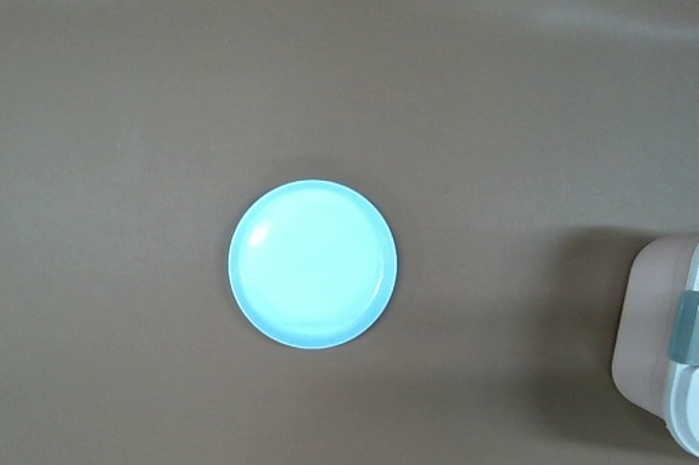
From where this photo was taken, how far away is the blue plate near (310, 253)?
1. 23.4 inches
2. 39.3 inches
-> 1
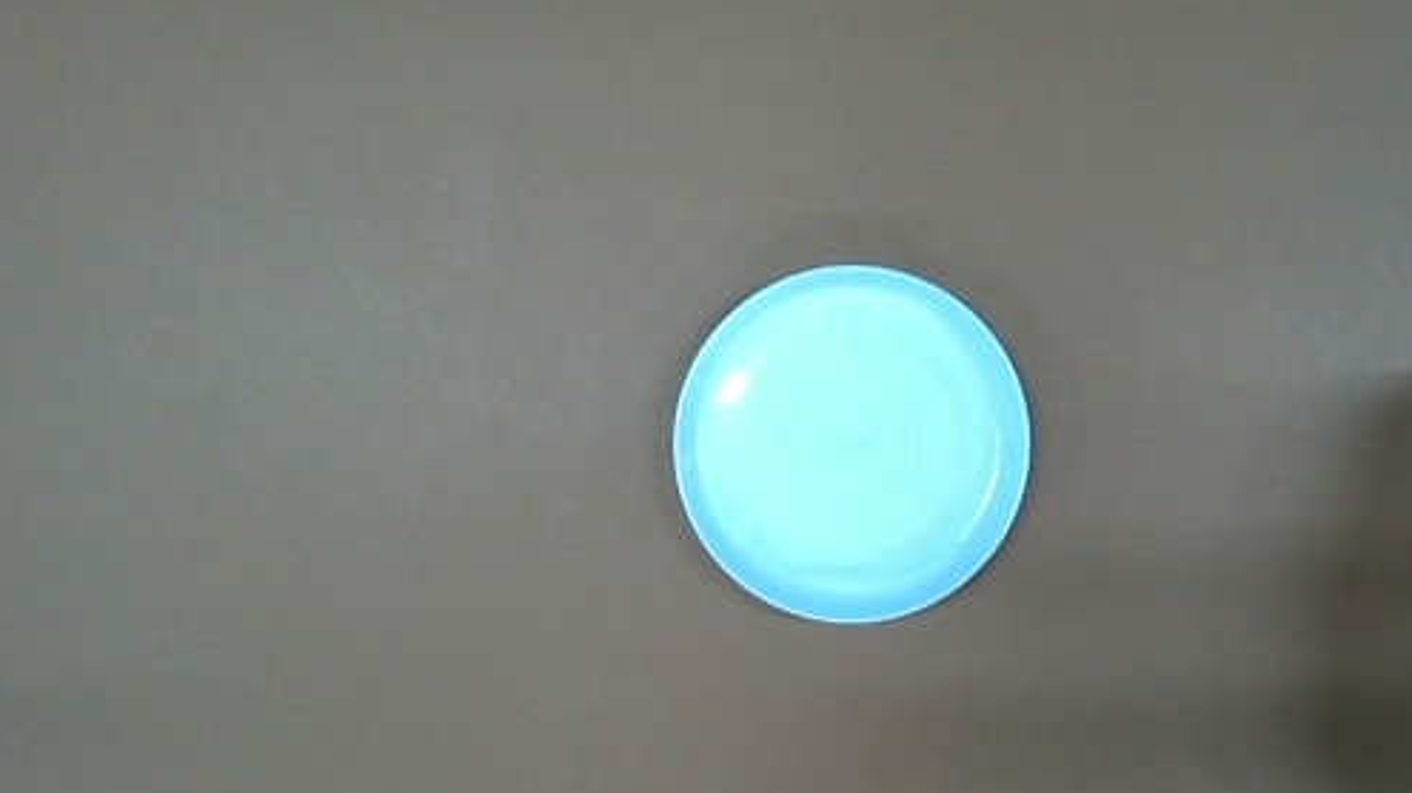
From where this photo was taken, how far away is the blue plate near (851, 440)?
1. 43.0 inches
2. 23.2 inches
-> 2
